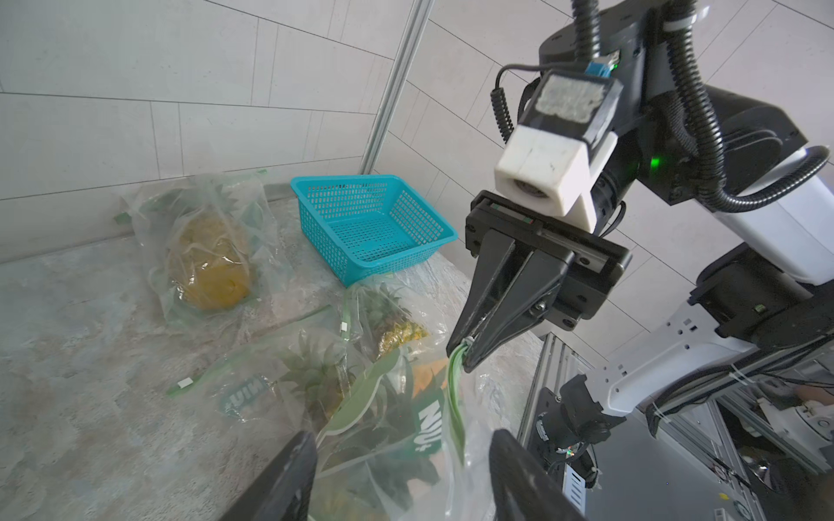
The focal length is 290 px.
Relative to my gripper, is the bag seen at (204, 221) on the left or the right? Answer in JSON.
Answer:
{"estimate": "left"}
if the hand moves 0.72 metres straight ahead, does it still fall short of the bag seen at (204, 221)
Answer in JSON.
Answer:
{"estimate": false}
